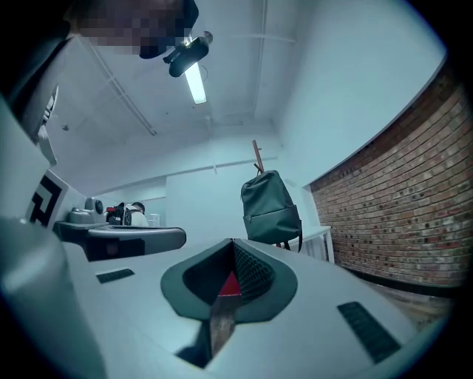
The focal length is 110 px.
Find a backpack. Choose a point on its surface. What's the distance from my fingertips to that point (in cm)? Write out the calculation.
Where the fingertips would meet: at (228, 238), depth ≈ 10.7 cm
Backpack: at (270, 209), depth ≈ 57.6 cm
Ahead = object depth − fingertip depth = 57.6 − 10.7 = 46.9 cm
Right of the fingertips ≈ 19.6 cm
Down from the fingertips ≈ 7.3 cm
Straight-line distance = √(ahead² + right² + down²) = √(46.9² + 19.6² + 7.3²) = 51.4 cm
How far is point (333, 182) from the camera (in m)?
1.181
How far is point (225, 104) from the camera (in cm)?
181.2
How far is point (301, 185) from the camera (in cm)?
175.1
